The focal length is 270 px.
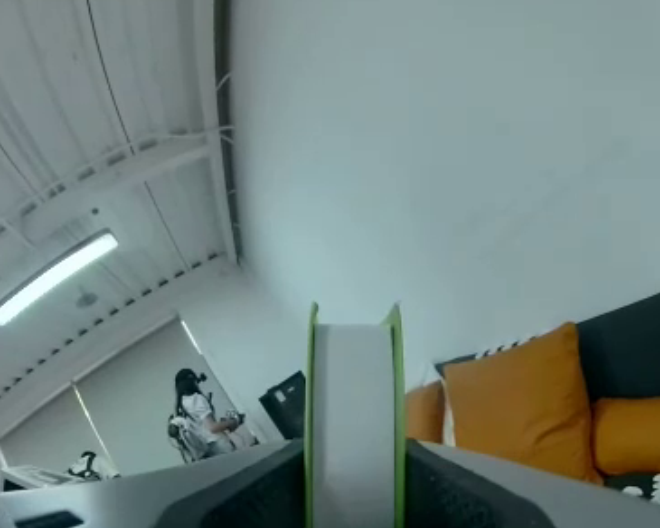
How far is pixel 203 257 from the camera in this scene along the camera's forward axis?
3275 millimetres

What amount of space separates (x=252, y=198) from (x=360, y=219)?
106.9cm

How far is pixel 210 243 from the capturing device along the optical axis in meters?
3.13

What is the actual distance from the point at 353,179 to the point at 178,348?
10.324ft

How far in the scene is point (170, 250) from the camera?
9.358 ft

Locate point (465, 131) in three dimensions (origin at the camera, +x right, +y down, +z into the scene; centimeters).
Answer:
(30.3, -31.5, 56.8)

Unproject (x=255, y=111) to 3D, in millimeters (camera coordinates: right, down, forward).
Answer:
(-370, -761, 1289)

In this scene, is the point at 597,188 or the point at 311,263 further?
the point at 311,263

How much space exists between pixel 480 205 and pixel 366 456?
0.69 m

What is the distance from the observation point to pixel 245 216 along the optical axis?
215.6cm

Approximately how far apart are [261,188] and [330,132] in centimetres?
81.3

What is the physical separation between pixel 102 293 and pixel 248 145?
2.60 m

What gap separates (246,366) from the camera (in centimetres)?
297.7

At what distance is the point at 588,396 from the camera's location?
0.41 meters

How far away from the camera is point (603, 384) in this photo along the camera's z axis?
1.284 feet

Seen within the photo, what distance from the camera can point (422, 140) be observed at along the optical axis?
67.7cm

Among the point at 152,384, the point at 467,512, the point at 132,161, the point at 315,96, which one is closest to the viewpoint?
the point at 467,512

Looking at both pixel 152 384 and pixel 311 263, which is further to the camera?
pixel 152 384

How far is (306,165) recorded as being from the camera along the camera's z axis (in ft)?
3.81

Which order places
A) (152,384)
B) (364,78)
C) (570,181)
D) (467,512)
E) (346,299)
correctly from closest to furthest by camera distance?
1. (467,512)
2. (570,181)
3. (364,78)
4. (346,299)
5. (152,384)

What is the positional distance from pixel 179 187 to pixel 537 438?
2.78 metres

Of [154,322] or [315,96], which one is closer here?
[315,96]

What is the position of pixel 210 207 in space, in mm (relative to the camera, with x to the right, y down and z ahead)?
(-1187, -585, 2659)
